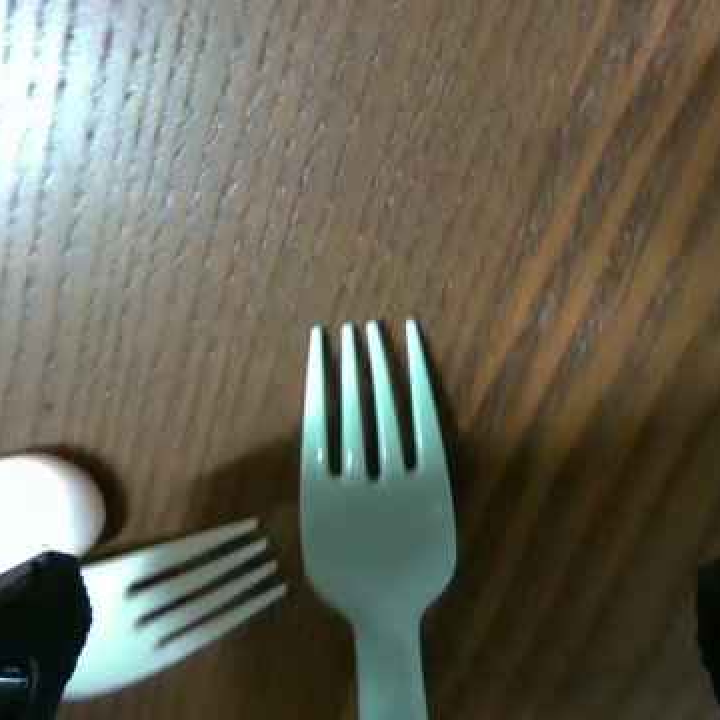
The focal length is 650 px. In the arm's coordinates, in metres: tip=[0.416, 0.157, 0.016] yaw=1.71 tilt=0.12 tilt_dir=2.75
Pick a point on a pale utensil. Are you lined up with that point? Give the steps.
Pale utensil: at (381, 547)
Spot straight below the gripper: (371, 514)
Error right in the image ≈ 0.002 m
Error up in the image ≈ -0.006 m
Image right, in the arm's axes = (cos(yaw), sin(yaw)) = (cos(1.71), sin(1.71)) = (-0.139, 0.990)
Image up, in the arm's axes = (-sin(yaw), cos(yaw)) = (-0.990, -0.139)
Move = error right × image right + error up × image up = 0.002 × (-0.139, 0.990) + (-0.006) × (-0.990, -0.139) = (0.006, 0.003) m
New position = tip + move = (0.416, 0.157) + (0.006, 0.003) = (0.422, 0.160) m
Distance to move = √(0.006² + 0.003²) = 0.007 m
Lined up (within 0.02 m)? 0.007 < 0.02, so yes
